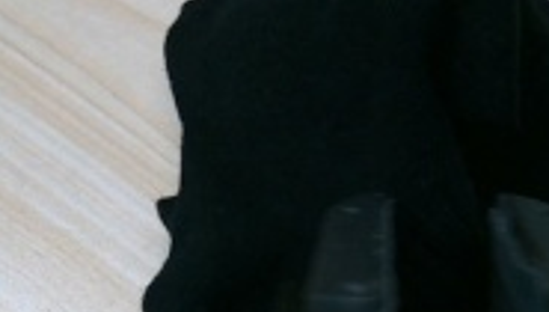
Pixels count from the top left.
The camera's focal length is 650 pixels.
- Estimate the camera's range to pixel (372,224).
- 9.1 centimeters
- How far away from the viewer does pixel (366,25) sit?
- 12.4 centimeters
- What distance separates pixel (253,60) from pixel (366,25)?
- 2.8 centimeters
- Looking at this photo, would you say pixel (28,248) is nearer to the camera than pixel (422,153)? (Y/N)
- N
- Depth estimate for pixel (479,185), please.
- 11.5 centimeters
